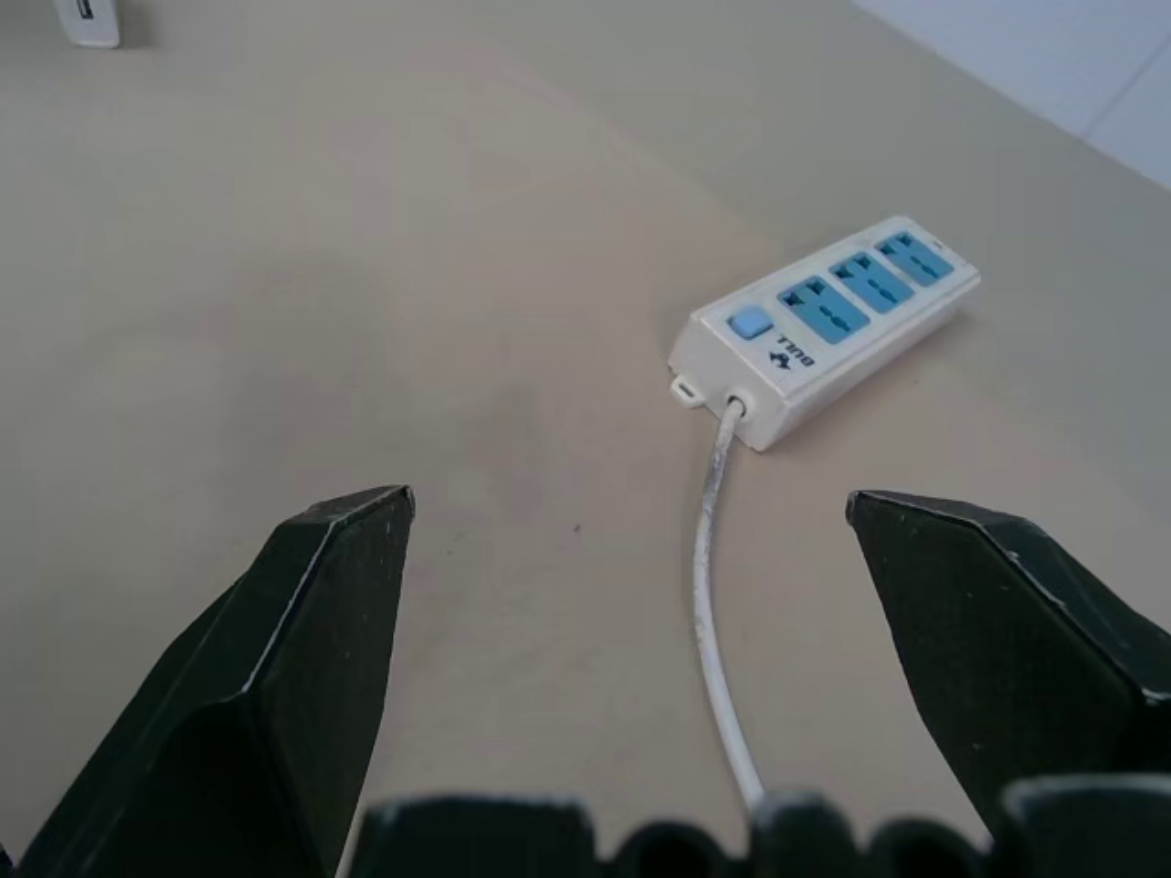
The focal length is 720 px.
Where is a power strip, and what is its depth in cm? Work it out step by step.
Location: (782, 346)
Edge pixels: (782, 271), (860, 382)
Size in the image = √((860 − 782)² + (382 − 271)²) = 136 px
True size ≈ 5.7 cm
Distance from the camera = focal length × true size ÷ size in the image = 720 × 5.7 ÷ 136 = 30.2 cm
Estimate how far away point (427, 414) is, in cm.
26.3
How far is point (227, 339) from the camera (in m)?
0.26
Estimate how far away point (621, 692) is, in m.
0.21
